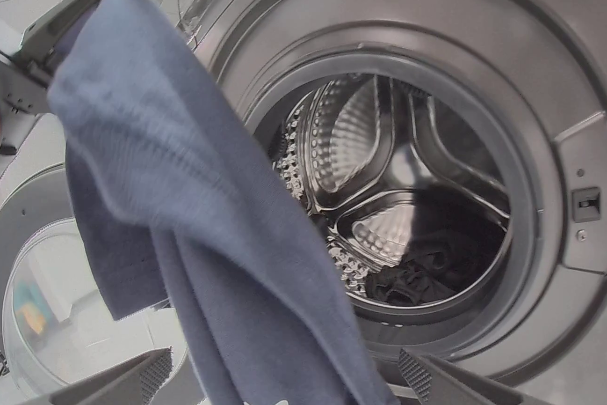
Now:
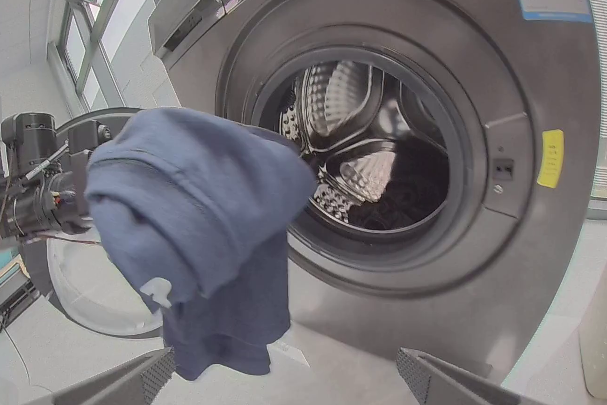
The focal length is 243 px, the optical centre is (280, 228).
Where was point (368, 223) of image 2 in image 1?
[390, 296]
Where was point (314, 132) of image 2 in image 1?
[321, 189]
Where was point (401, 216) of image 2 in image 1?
[432, 284]
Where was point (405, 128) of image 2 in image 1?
[425, 174]
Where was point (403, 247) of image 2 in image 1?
[442, 329]
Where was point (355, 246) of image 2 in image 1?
[376, 329]
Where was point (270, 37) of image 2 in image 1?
[249, 64]
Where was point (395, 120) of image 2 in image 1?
[412, 166]
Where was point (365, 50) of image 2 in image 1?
[370, 53]
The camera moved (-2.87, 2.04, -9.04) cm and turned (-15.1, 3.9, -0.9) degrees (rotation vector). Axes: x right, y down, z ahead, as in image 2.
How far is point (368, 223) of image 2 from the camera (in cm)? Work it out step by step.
In image 1: (390, 296)
Lens distortion: too large to triangulate
Depth ~ 45.1 cm
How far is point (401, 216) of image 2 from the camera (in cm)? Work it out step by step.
In image 1: (432, 284)
Lens distortion: too large to triangulate
Depth ~ 42.3 cm
